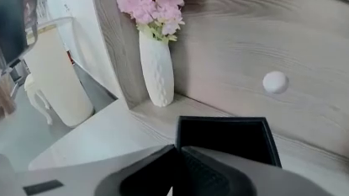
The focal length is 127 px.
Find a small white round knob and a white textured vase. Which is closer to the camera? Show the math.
Small white round knob: at (275, 81), depth ≈ 21.2 cm
White textured vase: at (156, 72), depth ≈ 28.6 cm
Compare the depths: 21.2 < 28.6
Closer to the camera: small white round knob
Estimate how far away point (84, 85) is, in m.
1.36
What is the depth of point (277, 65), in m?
0.20
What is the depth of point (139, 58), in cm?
31.2
